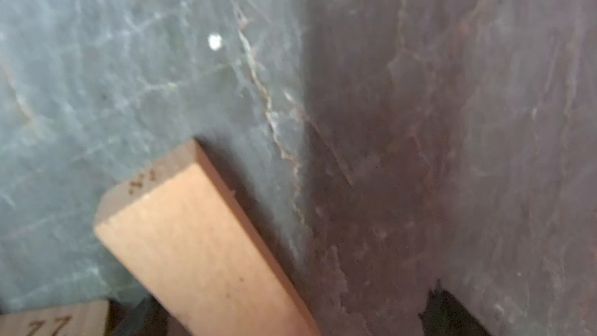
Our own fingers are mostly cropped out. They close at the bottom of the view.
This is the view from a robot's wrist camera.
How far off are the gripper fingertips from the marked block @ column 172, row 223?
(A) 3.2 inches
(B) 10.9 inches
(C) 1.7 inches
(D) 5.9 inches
(C)
